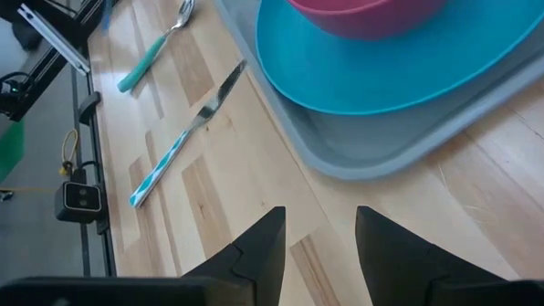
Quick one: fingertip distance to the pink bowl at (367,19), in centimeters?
My estimate: 15.4 cm.
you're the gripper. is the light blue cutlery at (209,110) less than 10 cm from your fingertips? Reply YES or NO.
NO.
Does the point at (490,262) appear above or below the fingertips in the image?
The point at (490,262) appears below the fingertips in the image.
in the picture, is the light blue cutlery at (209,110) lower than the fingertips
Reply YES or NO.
NO.
